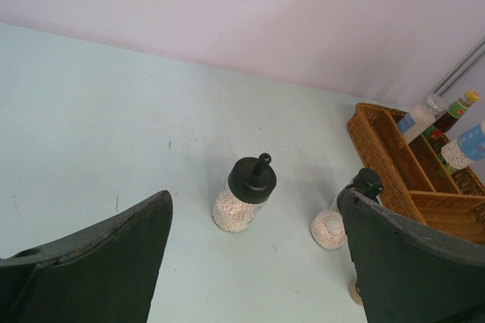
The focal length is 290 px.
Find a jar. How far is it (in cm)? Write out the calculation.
Position in the image: (250, 182)
Edge pixels: (226, 181), (264, 203)
Size in pixels = √((264 − 226)² + (203 − 181)²) = 44 px
Physical size ≈ 5.8 cm
Depth = focal length × physical size / size in pixels = 290 × 5.8 / 44 = 38.2 cm
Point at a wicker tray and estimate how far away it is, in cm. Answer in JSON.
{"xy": [445, 201], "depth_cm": 62.7}
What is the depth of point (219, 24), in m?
0.632
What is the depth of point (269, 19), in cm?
64.4
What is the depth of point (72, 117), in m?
0.464
